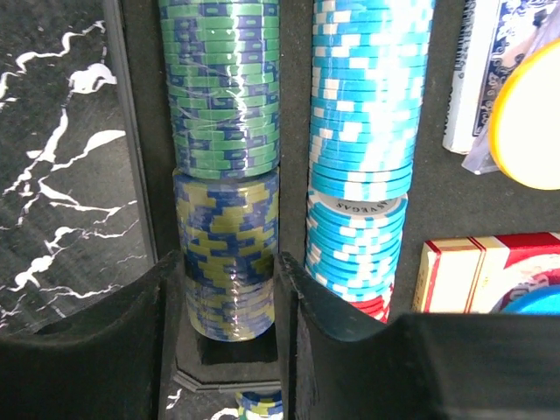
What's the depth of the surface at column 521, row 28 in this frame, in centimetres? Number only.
13.1
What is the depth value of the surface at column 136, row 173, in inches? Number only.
5.5
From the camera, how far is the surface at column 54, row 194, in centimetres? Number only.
19.1
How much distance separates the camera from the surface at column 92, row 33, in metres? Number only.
0.164
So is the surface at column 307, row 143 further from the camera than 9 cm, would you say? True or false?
true
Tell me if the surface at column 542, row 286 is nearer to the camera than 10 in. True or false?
true
